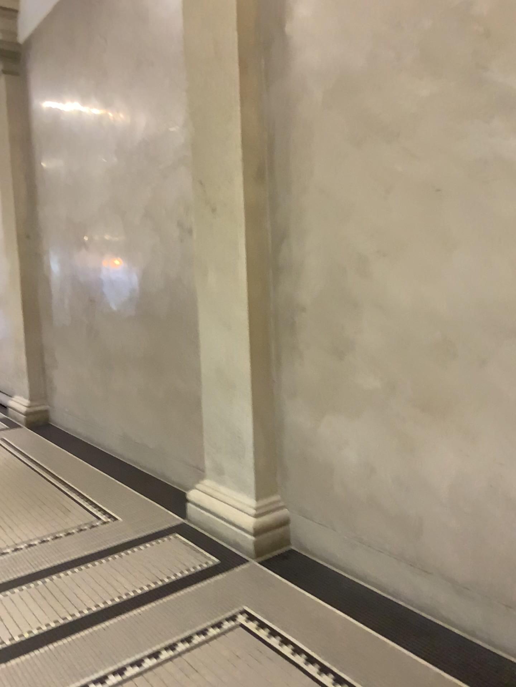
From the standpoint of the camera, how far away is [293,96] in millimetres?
3010

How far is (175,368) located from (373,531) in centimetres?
201

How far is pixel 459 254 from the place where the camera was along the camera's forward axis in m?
2.33

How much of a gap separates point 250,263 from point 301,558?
1.68m

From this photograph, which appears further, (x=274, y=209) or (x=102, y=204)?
(x=102, y=204)

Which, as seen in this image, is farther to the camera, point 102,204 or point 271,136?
point 102,204

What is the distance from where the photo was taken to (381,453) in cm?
276

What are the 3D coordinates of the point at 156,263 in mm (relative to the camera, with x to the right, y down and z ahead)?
(-781, -595, 4340)

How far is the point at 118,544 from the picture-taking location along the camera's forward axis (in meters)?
3.48

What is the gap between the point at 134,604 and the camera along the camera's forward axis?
2816mm

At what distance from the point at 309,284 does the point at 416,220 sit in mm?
739

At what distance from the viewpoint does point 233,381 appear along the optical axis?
3355mm

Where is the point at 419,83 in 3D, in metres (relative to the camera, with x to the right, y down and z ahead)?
(0.67, -1.08, 2.40)

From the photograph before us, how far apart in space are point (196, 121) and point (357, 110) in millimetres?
1156

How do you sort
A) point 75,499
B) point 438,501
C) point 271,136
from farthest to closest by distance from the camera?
point 75,499 > point 271,136 > point 438,501

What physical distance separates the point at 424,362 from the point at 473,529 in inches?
28.4

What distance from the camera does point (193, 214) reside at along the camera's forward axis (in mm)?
3553

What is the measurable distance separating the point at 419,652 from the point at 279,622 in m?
0.62

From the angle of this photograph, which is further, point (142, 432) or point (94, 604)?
point (142, 432)

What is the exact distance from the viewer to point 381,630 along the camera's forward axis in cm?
253

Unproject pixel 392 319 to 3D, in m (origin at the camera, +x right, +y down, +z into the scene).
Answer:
(0.61, -0.10, 2.62)

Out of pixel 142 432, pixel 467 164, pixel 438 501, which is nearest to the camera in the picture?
pixel 467 164

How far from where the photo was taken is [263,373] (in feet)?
10.9
